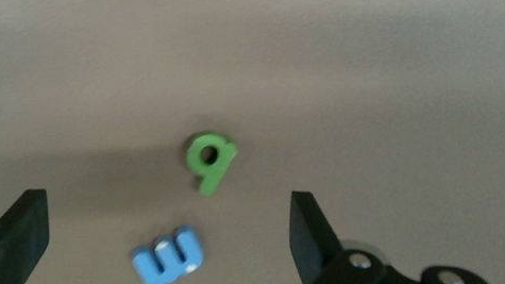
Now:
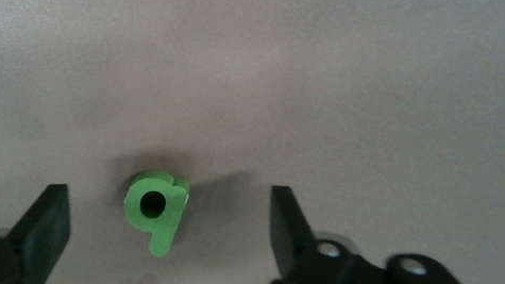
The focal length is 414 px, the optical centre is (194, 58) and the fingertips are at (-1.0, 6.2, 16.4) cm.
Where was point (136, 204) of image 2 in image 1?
[197, 153]
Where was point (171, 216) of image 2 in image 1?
[221, 166]
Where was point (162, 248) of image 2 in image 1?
[210, 189]
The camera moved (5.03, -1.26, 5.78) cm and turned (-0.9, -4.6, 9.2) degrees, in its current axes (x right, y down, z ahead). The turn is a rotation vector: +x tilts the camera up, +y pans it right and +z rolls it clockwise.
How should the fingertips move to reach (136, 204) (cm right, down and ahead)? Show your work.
Match in image 1: (197, 153)
Lens distortion: small
Corrected for the turn = (197, 153) rotated by (0.9, 4.6, -9.2) degrees = (245, 142)
Disparity in x = 245 - 136 = 109 px
Pixels from centre = 245 - 194 = 51 px
Depth = (focal length * move right - pixels from centre * move ahead) / disparity = (414 * 5.03 - 51 * 5.78) / 109 = (2082.42 - 294.78) / 109 = 1787.64 / 109 = 16.4 cm
Right of the camera = (x - centre x) * depth / focal length = (136 - 194) * 16.4 / 414 = -2.3 cm
Down from the camera = (y - centre y) * depth / focal length = (204 - 58) * 16.4 / 414 = 5.8 cm
Offset = (right, down, depth) - fingertips = (-2.3, 5.8, 16.4) - (-1.0, 6.2, 16.4) = (-1.3, -0.4, 0.0) cm
Would the fingertips close on that exact spot? yes
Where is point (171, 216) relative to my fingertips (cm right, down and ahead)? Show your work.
Match in image 1: (221, 166)
Lens distortion: small
Corrected for the turn = (221, 166) rotated by (0.9, 4.6, -9.2) degrees = (271, 152)
Disparity in x = 271 - 171 = 100 px
Pixels from centre = 271 - 194 = 77 px
Depth = (focal length * move right - pixels from centre * move ahead) / disparity = (414 * 5.03 - 77 * 5.78) / 100 = (2082.42 - 445.06) / 100 = 1637.36 / 100 = 16.4 cm
Right of the camera = (x - centre x) * depth / focal length = (171 - 194) * 16.4 / 414 = -0.9 cm
Down from the camera = (y - centre y) * depth / focal length = (216 - 58) * 16.4 / 414 = 6.3 cm
Offset = (right, down, depth) - fingertips = (-0.9, 6.3, 16.4) - (-1.0, 6.2, 16.4) = (0.1, 0.1, 0.0) cm
Would the fingertips close on that exact spot? yes
